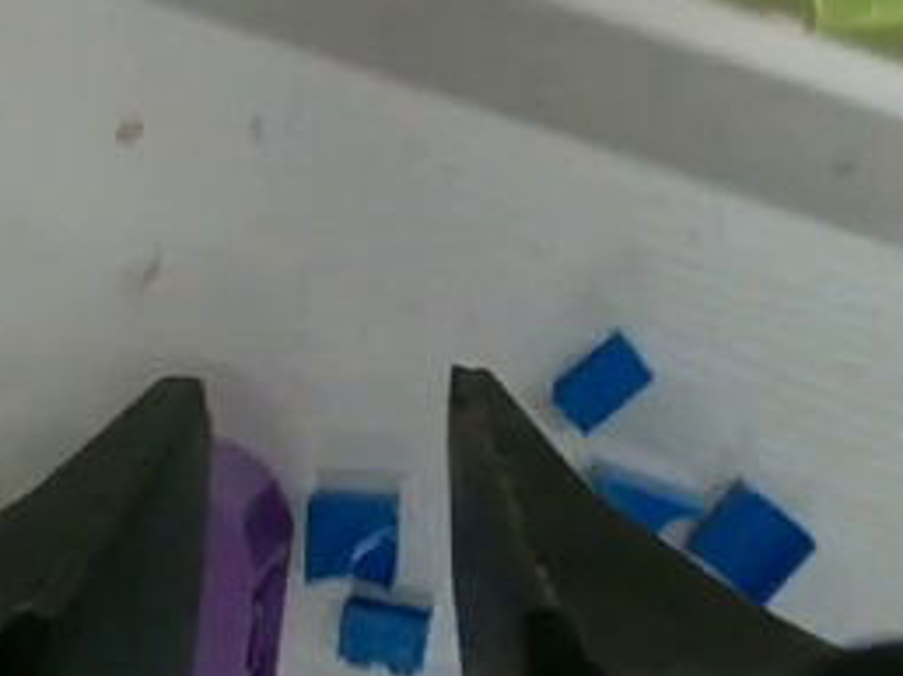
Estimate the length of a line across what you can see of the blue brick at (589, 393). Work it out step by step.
Physical span ≈ 1.6 cm
Edge pixels: (564, 415), (636, 354)
Apparent span = √((636 − 564)² + (415 − 354)²) = 94 px
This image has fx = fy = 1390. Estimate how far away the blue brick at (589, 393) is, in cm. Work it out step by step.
Depth = focal length × physical span / apparent span = 1390 × 1.6 / 94 = 23.7 cm
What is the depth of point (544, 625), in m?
0.081
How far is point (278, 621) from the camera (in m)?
0.252
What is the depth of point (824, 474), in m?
0.241
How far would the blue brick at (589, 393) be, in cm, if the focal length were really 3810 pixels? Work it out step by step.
Depth = focal length × physical span / apparent span = 3810 × 1.6 / 94 = 64.9 cm
